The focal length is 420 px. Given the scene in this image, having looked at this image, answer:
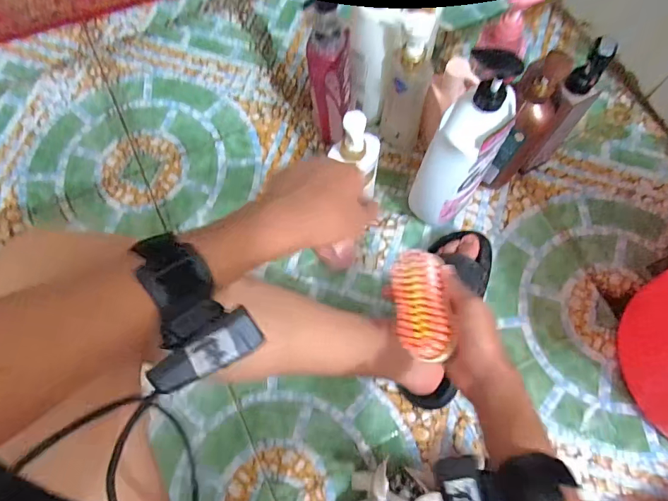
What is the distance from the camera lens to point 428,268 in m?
0.438

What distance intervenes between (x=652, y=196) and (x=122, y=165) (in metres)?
0.946

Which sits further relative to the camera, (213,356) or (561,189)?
(561,189)

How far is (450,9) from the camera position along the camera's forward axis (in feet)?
2.803

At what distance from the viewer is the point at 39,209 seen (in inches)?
29.31

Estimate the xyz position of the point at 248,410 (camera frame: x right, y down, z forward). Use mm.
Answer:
(-127, 239, 629)

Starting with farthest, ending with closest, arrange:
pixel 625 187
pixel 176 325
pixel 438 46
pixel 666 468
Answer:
1. pixel 438 46
2. pixel 625 187
3. pixel 666 468
4. pixel 176 325

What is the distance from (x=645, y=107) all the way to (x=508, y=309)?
19.53 inches

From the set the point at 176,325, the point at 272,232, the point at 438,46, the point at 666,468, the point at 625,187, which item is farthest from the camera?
the point at 438,46

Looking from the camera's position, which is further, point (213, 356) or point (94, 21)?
point (94, 21)

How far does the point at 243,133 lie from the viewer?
792mm

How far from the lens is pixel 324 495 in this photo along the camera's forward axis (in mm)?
593

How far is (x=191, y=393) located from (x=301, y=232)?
0.455 m

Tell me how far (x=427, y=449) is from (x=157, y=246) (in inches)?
20.38

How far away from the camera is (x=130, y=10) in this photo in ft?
2.936

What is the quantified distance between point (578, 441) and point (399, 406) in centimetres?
26.3

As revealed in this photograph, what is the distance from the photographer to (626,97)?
0.806 m

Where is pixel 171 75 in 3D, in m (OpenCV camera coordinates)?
(-0.316, -0.342, 0.841)

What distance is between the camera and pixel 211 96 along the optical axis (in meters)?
0.824

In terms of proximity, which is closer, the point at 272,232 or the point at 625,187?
the point at 272,232

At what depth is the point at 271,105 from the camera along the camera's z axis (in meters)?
0.815

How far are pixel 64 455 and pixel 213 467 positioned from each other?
35.3cm

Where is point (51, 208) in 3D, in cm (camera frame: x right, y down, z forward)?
(-48.9, -7.2, 74.5)
